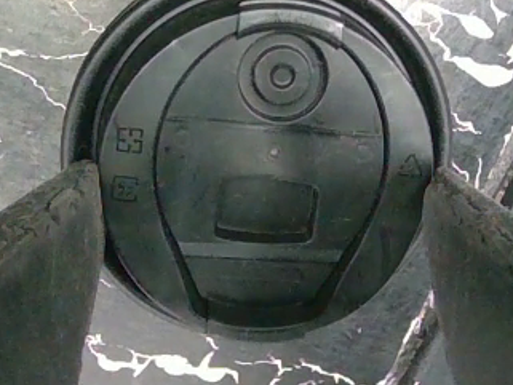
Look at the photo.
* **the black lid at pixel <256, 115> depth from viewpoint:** 14.0 cm
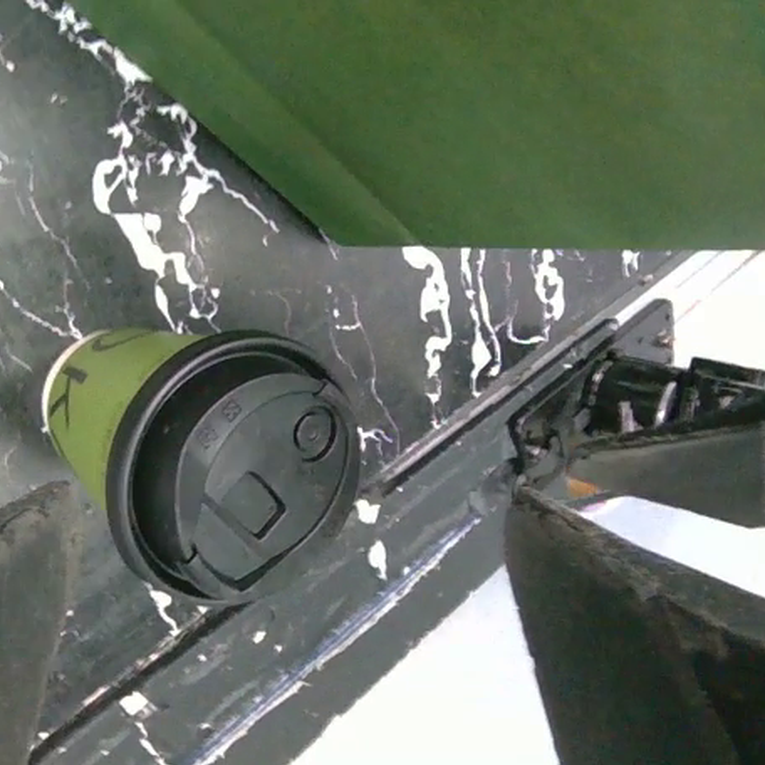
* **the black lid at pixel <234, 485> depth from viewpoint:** 21.2 cm
